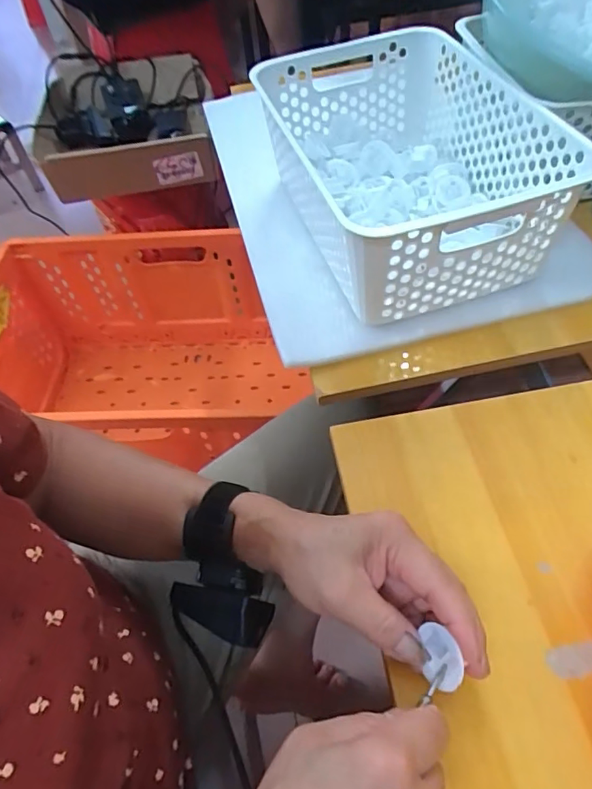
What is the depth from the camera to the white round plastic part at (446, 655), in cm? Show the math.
Opposite edges: (437, 623), (446, 693)
Physical size across the view ≈ 3.7 cm
Size in pixels = sqrt((446 - 437)^2 + (693 - 623)^2) = 71 px
Focal length ≈ 520 px
Depth = focal length * physical size / size in pixels = 520 * 3.7 / 71 = 27.1 cm
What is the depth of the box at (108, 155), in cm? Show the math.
Opposite edges: (31, 144), (212, 145)
Physical size across the view ≈ 31.8 cm
Size in pixels = sqrt((212 - 31)^2 + (145 - 144)^2) = 181 px
Depth = focal length * physical size / size in pixels = 520 * 31.8 / 181 = 91.4 cm
